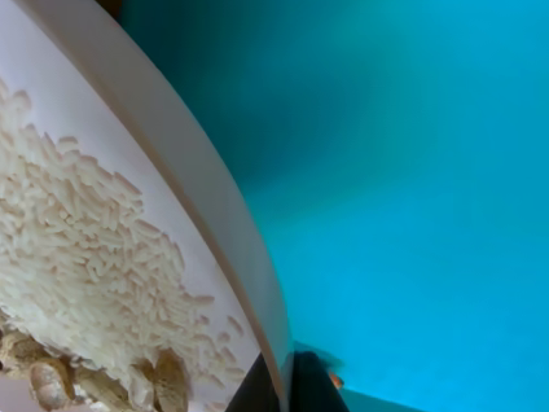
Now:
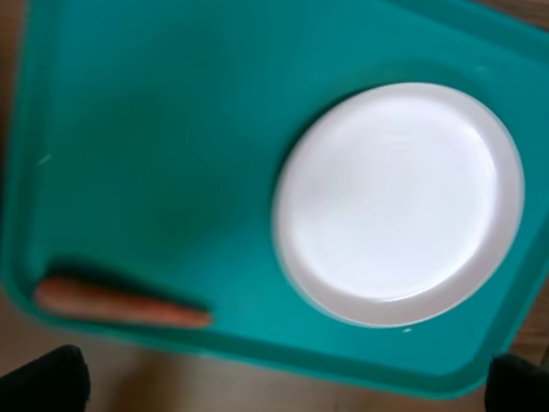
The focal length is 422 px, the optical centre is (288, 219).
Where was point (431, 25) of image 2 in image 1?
out of view
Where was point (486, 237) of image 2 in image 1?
out of view
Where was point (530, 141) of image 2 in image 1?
out of view
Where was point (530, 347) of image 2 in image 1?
out of view
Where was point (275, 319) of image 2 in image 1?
[416, 385]
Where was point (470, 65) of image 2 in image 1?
out of view
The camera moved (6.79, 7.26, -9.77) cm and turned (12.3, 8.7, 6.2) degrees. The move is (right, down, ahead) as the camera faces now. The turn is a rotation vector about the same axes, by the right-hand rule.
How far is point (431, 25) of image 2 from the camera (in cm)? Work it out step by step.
Match in image 1: out of view, so can't triangulate
Depth by eye ≈ 28.9 cm
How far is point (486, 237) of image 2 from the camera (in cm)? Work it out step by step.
Match in image 1: out of view, so can't triangulate
Depth by eye ≈ 34.3 cm
